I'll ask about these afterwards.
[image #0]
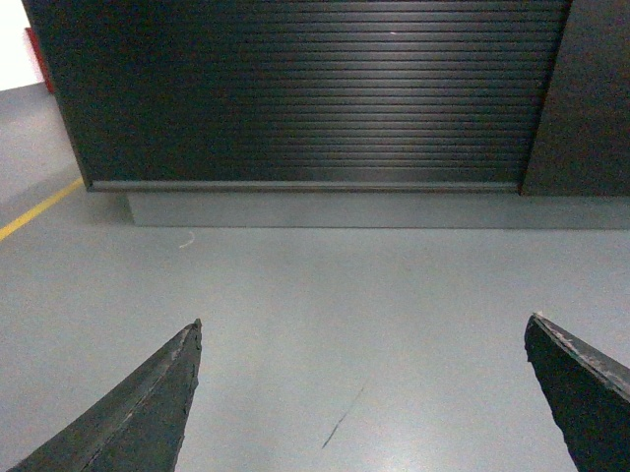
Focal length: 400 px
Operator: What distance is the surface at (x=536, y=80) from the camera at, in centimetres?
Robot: Approximately 101.1 centimeters.
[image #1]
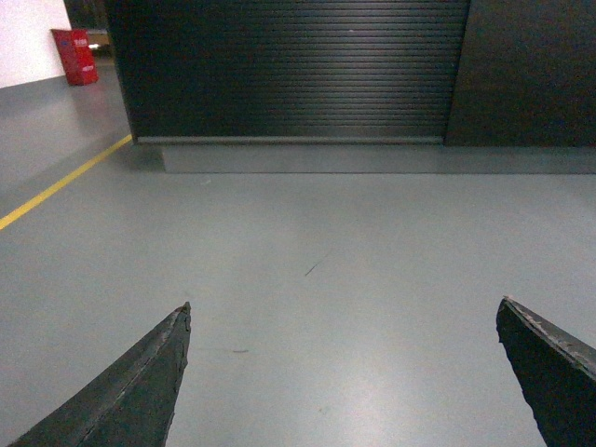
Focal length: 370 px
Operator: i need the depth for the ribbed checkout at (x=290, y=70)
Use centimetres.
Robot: About 148.9 centimeters.
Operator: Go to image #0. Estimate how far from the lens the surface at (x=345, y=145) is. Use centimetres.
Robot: Maybe 115.5 centimeters.
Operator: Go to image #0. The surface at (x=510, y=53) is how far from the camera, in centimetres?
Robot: About 99.1 centimeters from the camera.
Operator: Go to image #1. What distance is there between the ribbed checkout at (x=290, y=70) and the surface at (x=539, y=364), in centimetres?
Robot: It's about 156.6 centimeters.
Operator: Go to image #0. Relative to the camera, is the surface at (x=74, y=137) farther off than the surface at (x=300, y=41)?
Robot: Yes.
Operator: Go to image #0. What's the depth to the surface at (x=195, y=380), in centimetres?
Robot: Roughly 9.8 centimeters from the viewpoint.
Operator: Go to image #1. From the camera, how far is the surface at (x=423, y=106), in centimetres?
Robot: Estimated at 151.5 centimeters.
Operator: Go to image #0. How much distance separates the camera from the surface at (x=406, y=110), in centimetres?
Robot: 108.4 centimeters from the camera.
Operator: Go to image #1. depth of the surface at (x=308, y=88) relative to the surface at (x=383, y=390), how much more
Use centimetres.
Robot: Depth difference is 75.7 centimeters.
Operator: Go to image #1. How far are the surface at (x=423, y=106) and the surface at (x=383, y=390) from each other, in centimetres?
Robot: Roughly 117.9 centimeters in a straight line.
